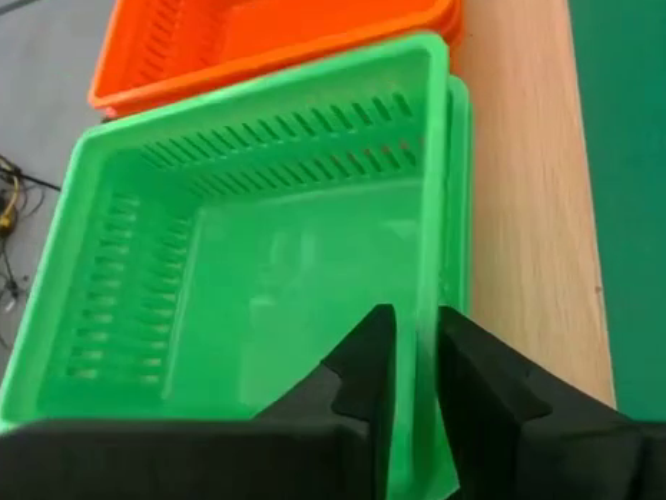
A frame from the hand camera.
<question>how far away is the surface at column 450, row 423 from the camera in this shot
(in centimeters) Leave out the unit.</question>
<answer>9.1</answer>
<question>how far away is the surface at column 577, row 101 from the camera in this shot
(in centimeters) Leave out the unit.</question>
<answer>16.7</answer>
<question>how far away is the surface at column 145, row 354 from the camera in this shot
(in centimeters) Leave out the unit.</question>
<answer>18.7</answer>
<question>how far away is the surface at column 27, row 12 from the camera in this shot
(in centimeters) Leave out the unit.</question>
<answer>263.3</answer>
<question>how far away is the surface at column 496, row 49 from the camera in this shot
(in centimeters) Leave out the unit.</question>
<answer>18.7</answer>
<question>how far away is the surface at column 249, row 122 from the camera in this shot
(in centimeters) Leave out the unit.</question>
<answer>16.0</answer>
